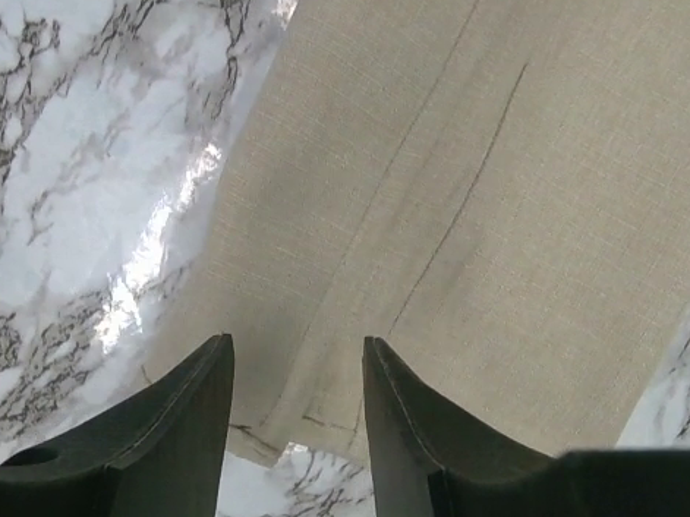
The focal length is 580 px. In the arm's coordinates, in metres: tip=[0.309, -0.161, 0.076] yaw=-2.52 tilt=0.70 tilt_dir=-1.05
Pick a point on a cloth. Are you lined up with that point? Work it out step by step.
Cloth: at (514, 123)
Going straight down, the gripper lands at: (292, 310)
Offset right in the picture ≈ 0.081 m
Offset up in the picture ≈ 0.063 m
Picture right, in the arm's axes = (cos(yaw), sin(yaw)) = (cos(-2.52), sin(-2.52)) = (-0.813, -0.582)
Picture up, in the arm's axes = (-sin(yaw), cos(yaw)) = (0.582, -0.813)
Move = offset right * picture right + offset up * picture up = 0.081 * (-0.813, -0.582) + 0.063 * (0.582, -0.813) = (-0.029, -0.098) m
Goal = tip + move = (0.309, -0.161) + (-0.029, -0.098) = (0.280, -0.259) m
Length of the move = sqrt((-0.029)^2 + (-0.098)^2) = 0.102 m
Lined up (within 0.02 m)? 0.102 >= 0.02, so no
